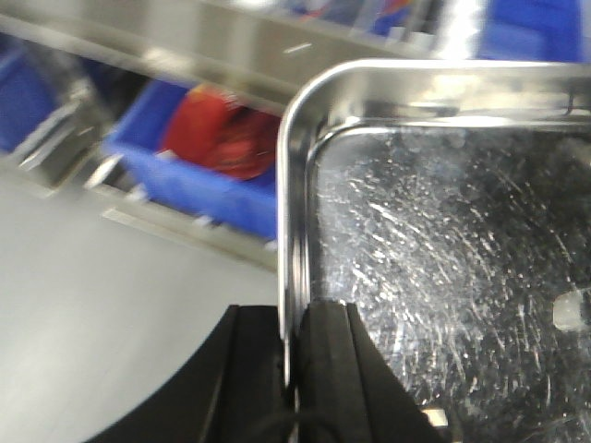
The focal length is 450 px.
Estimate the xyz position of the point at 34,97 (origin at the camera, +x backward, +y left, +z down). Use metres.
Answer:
(-1.025, 0.557, -0.230)

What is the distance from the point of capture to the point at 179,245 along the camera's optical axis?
3.734ft

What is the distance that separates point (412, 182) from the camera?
0.143 meters

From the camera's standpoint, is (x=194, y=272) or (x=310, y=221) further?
(x=194, y=272)

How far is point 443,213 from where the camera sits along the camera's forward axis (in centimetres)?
13.9

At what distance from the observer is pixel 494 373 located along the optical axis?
0.132m

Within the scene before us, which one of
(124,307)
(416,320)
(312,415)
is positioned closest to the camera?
(312,415)

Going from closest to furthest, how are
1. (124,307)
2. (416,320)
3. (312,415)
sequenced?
(312,415)
(416,320)
(124,307)

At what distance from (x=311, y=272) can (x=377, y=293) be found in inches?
1.11

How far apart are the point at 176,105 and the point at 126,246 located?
12.38 inches

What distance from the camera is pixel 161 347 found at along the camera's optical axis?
3.375 feet

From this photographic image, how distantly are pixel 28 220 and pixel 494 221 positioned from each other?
123.7 centimetres

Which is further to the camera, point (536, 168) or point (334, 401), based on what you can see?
point (536, 168)

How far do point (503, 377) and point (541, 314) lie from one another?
0.025 meters

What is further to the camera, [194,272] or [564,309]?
[194,272]

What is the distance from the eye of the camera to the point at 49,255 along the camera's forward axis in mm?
992

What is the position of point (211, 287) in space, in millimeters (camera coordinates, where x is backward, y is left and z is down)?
(-1108, 178, 211)

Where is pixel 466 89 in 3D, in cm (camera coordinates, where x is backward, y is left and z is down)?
(-16.9, -6.6, -4.1)

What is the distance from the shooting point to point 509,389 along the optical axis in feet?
0.445

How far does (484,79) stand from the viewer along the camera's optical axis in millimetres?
176

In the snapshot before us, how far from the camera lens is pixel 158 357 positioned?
1.025 m

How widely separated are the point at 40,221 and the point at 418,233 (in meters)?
1.073
